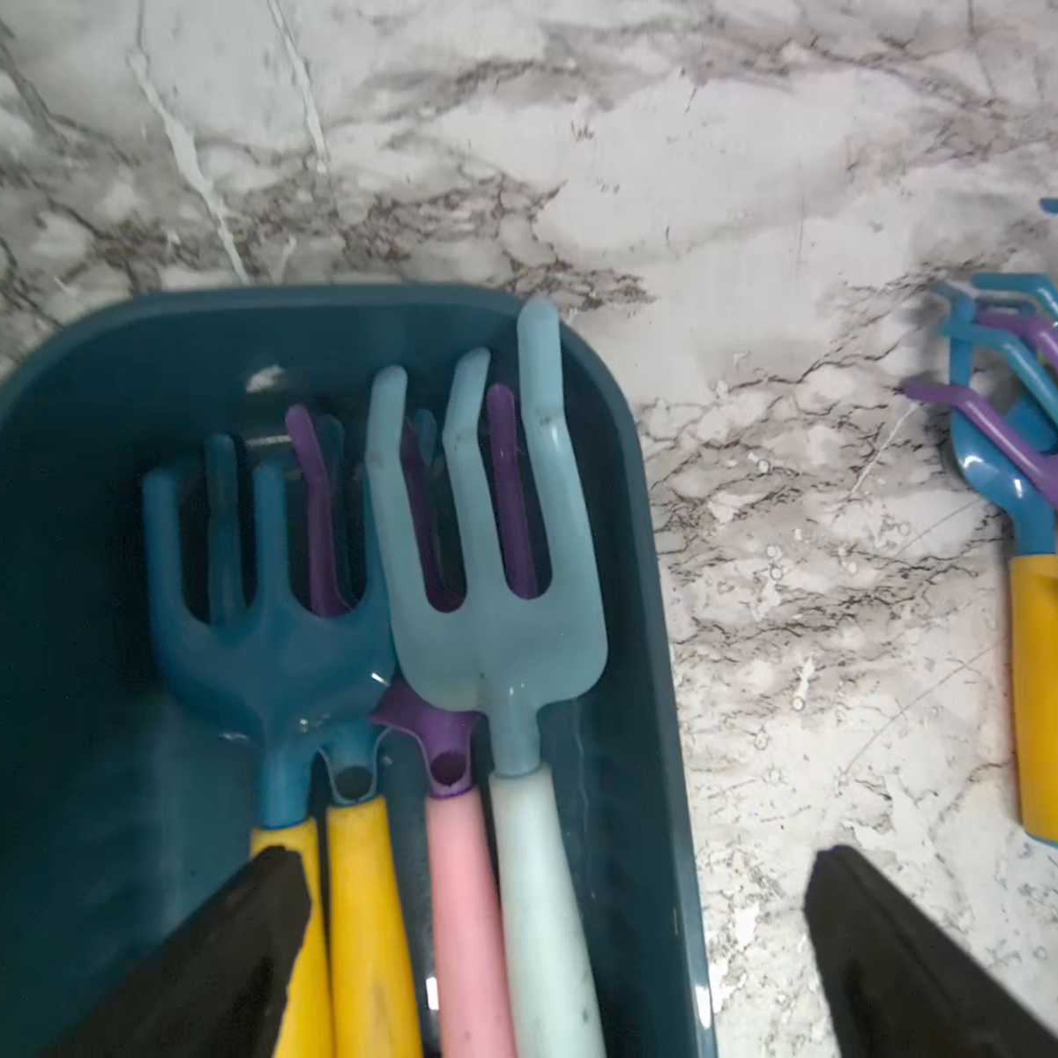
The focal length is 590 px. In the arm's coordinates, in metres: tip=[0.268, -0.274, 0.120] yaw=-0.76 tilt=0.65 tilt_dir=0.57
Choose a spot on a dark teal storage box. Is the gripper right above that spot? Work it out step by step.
Dark teal storage box: pixel (101, 817)
Going straight down, the gripper lands at: (503, 775)
Offset right in the picture ≈ -0.108 m
Offset up in the picture ≈ -0.009 m
Picture right, in the arm's axes = (cos(yaw), sin(yaw)) = (cos(-0.76), sin(-0.76)) = (0.725, -0.689)
Picture up, in the arm's axes = (-sin(yaw), cos(yaw)) = (0.689, 0.725)
Move = offset right × picture right + offset up × picture up = -0.108 × (0.725, -0.689) + (-0.009) × (0.689, 0.725) = (-0.085, 0.068) m
New position = tip + move = (0.268, -0.274) + (-0.085, 0.068) = (0.183, -0.206) m
Length of the move = √((-0.085)² + 0.068²) = 0.109 m
Lined up (within 0.02 m)? 0.109 ≥ 0.02, so no
